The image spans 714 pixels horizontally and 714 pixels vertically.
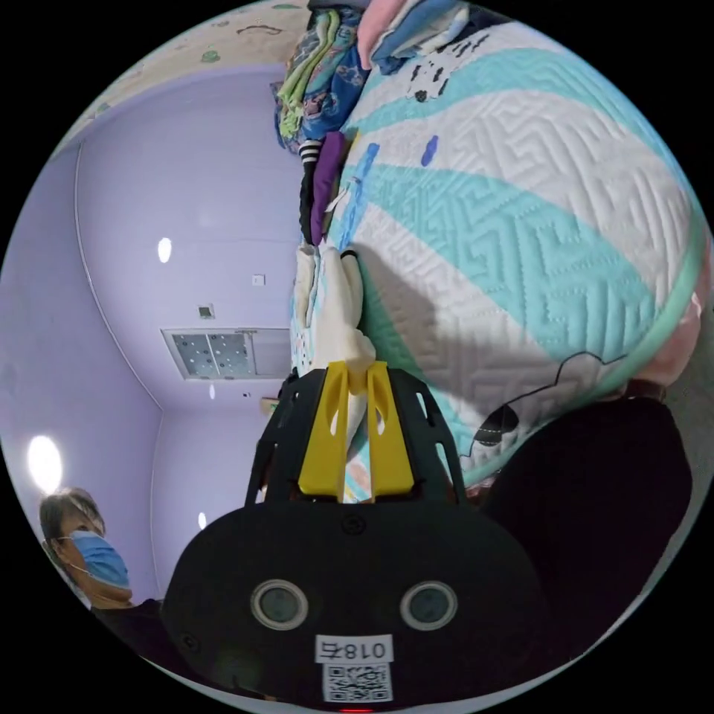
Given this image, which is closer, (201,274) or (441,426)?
(441,426)

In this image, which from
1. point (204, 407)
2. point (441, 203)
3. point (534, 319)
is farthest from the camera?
point (204, 407)

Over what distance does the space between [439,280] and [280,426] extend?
0.130 m

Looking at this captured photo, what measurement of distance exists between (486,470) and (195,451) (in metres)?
3.530

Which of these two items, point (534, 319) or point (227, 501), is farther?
point (227, 501)

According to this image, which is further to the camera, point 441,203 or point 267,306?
point 267,306

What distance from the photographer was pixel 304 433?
76 millimetres

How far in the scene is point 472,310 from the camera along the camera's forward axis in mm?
110

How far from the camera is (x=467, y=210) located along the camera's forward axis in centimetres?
9.8

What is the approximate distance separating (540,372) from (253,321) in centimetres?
206.6

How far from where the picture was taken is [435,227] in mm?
128

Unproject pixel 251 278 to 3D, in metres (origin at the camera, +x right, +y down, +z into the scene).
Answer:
(-0.858, -0.687, 1.473)

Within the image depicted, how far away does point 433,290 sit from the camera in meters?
0.138

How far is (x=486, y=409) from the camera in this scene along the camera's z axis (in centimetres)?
11.5

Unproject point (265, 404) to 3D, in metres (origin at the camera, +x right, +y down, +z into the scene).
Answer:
(-1.327, 0.572, 2.791)

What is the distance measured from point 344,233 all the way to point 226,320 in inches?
70.70

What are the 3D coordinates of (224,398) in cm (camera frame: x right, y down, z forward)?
(-189.6, 47.2, 258.2)

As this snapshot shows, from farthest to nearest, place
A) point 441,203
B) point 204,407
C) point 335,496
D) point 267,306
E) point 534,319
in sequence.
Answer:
point 204,407, point 267,306, point 441,203, point 534,319, point 335,496

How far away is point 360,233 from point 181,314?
204.0 centimetres

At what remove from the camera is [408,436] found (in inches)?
2.95

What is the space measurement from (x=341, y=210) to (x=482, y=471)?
52.9cm

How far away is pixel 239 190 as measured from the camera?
37.17 inches

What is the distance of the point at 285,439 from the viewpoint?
7.3 centimetres
